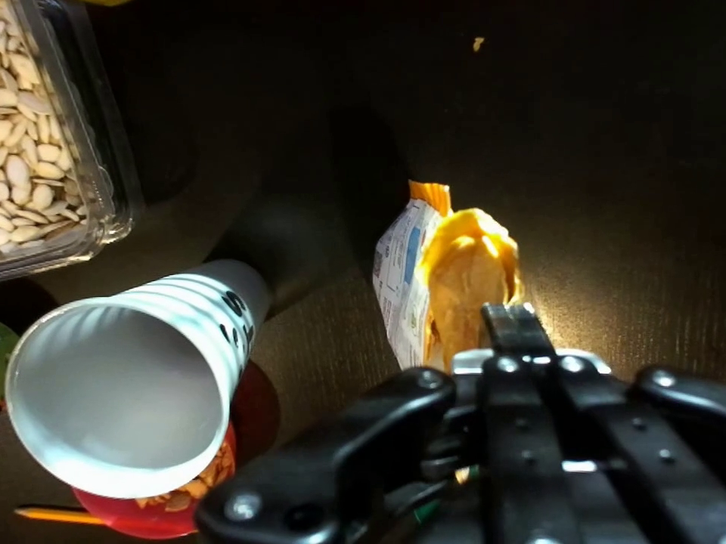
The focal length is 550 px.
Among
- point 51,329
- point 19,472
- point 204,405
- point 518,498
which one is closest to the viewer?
point 518,498

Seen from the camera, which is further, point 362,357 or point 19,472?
point 19,472

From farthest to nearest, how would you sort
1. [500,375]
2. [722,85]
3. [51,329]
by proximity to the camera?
[722,85]
[51,329]
[500,375]

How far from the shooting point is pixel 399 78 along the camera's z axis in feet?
1.26

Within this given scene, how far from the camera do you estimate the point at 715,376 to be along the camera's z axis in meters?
0.42

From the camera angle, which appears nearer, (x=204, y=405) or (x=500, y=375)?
(x=500, y=375)

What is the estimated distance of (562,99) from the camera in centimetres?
38.0

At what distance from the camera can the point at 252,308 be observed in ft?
1.19

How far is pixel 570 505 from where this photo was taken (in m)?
0.07

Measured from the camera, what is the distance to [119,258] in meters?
0.43

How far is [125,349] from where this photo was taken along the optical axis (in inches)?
13.74

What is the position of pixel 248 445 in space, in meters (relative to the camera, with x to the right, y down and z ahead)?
(-0.092, 0.140, 0.457)

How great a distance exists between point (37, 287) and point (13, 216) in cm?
7.6

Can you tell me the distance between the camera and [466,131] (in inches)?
15.34

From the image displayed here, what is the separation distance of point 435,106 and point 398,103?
0.03 metres

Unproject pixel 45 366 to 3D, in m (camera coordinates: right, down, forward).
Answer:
(-0.150, 0.045, 0.278)

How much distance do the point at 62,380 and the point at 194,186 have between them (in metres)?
0.17

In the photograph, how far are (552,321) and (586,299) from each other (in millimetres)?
31

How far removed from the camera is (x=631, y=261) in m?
0.40

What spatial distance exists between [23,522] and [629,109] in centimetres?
57.9

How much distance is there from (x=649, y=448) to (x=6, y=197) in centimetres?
40.5

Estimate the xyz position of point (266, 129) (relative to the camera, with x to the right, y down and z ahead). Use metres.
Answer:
(-0.067, -0.101, 0.399)

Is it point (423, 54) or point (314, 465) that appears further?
point (423, 54)
